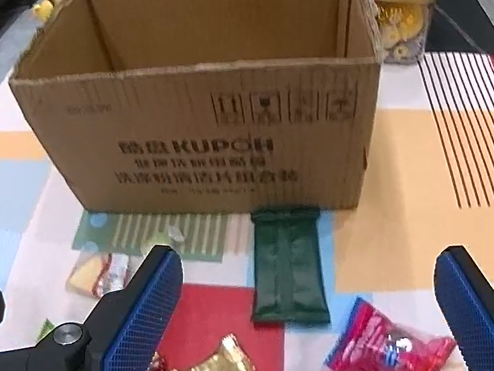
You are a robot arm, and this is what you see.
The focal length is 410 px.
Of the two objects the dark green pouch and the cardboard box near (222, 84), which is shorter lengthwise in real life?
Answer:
dark green pouch
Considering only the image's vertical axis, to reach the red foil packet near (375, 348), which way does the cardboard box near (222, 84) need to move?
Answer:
down
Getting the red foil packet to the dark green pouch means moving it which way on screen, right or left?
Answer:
left
